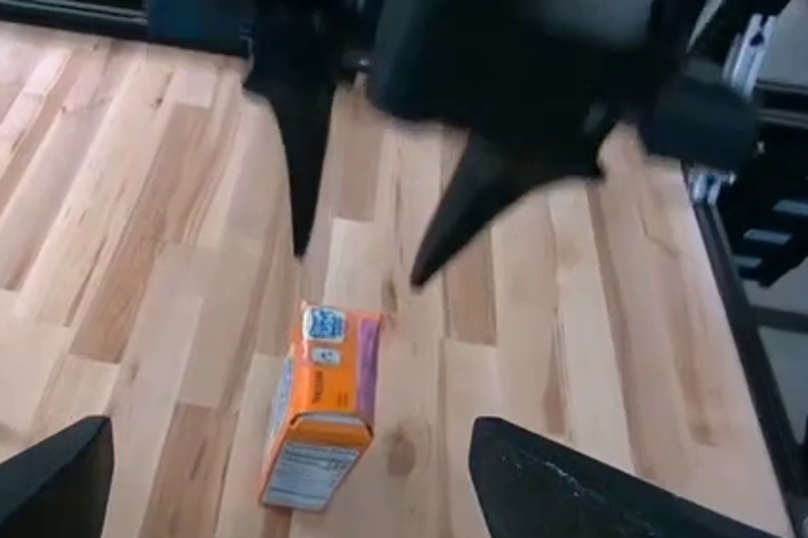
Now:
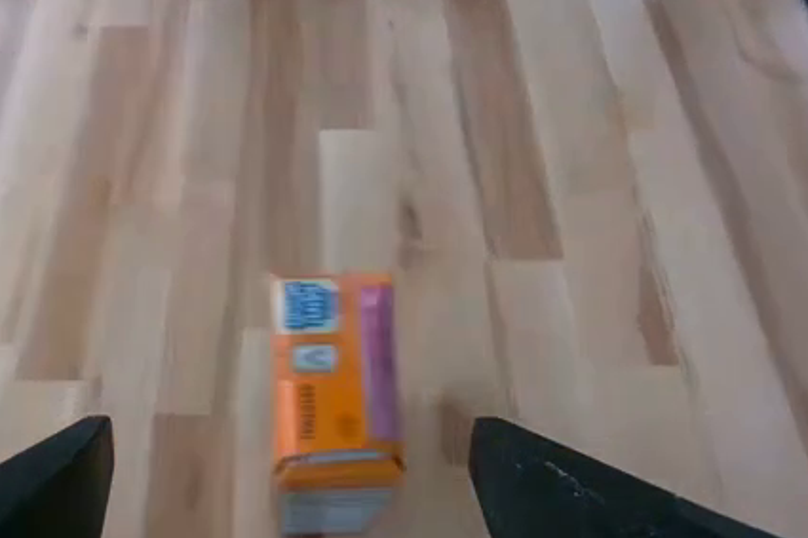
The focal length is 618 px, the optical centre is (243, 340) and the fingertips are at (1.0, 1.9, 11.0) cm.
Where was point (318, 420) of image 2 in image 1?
[324, 392]
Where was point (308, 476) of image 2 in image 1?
[310, 428]
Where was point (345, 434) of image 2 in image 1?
[341, 403]
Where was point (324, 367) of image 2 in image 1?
[331, 363]
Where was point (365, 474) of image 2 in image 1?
[348, 434]
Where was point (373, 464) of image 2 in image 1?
[355, 429]
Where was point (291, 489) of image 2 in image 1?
[294, 438]
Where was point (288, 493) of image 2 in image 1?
[288, 444]
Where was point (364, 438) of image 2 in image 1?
[353, 408]
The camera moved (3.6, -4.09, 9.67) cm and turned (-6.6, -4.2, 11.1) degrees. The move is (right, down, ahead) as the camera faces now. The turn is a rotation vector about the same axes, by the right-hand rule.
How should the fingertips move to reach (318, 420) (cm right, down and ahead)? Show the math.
In image 1: (324, 392)
Lens distortion: small
Without the rotation = (324, 392) rotated by (6.6, 4.2, -11.1) degrees = (372, 300)
Parallax in y = 300 - 420 = -120 px
Pixels from centre = 300 - 340 = -40 px
Depth = (focal length * move down - pixels from centre * move ahead) / parallax = (618 * (-4.09) - (-40) * 9.67) / (-120) = (-2527.62 - (-386.8)) / (-120) = -2140.82 / (-120) = 17.8 cm
Right of the camera = (x - centre x) * depth / focal length = (318 - 243) * 17.8 / 618 = 2.2 cm
Down from the camera = (y - centre y) * depth / focal length = (420 - 340) * 17.8 / 618 = 2.3 cm
Offset = (right, down, depth) - fingertips = (2.2, 2.3, 17.8) - (1.0, 1.9, 11.0) = (1.2, 0.4, 6.8) cm
If I closed now, would that point be between the fingertips? no
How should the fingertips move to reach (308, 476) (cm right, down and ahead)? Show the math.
In image 1: (310, 428)
Lens distortion: small
Without the rotation = (310, 428) rotated by (6.6, 4.2, -11.1) degrees = (364, 338)
Parallax in y = 338 - 476 = -138 px
Pixels from centre = 338 - 340 = -2 px
Depth = (focal length * move down - pixels from centre * move ahead) / parallax = (618 * (-4.09) - (-2) * 9.67) / (-138) = (-2527.62 - (-19.34)) / (-138) = -2508.28 / (-138) = 18.2 cm
Right of the camera = (x - centre x) * depth / focal length = (308 - 243) * 18.2 / 618 = 1.9 cm
Down from the camera = (y - centre y) * depth / focal length = (476 - 340) * 18.2 / 618 = 4.0 cm
Offset = (right, down, depth) - fingertips = (1.9, 4.0, 18.2) - (1.0, 1.9, 11.0) = (0.9, 2.1, 7.2) cm
If I closed now, would that point be between the fingertips? no
